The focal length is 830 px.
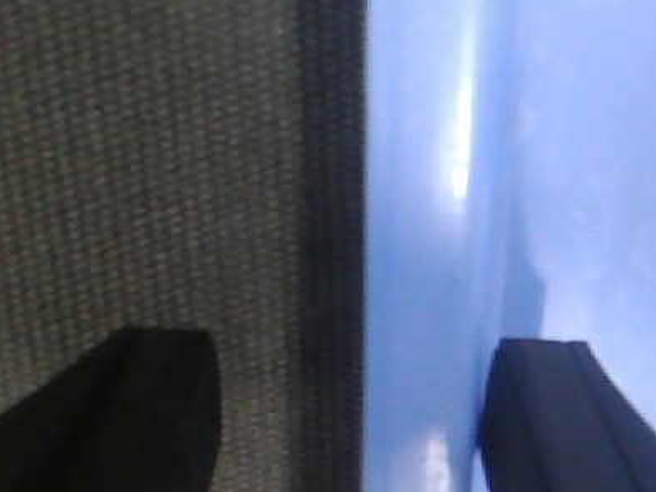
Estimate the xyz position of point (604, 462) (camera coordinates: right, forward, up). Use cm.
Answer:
(2.9, 8.7, -2.2)

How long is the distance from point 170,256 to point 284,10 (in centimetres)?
4.5

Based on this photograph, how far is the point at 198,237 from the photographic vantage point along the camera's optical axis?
0.140 metres

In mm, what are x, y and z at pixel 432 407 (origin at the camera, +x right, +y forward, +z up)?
(15, 118, -23)

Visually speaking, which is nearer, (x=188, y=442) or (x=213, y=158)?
(x=188, y=442)

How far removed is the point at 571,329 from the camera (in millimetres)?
142

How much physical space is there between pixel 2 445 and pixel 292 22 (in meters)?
0.077

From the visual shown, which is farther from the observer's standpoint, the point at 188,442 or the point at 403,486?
the point at 403,486

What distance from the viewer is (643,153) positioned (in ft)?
0.430

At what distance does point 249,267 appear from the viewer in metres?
0.141

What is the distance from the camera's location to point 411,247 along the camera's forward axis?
0.115m

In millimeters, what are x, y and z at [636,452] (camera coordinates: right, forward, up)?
(33, 89, -22)

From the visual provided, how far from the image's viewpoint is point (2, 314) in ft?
0.467

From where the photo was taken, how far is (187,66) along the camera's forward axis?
132 mm

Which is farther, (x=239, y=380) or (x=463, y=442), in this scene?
(x=239, y=380)

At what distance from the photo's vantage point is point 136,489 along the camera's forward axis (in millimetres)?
83

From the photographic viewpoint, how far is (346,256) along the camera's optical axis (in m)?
0.141

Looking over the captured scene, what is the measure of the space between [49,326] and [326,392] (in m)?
0.049

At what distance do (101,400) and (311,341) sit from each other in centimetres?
5.4

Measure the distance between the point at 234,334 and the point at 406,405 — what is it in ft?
0.127

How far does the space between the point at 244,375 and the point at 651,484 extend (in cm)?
7.9
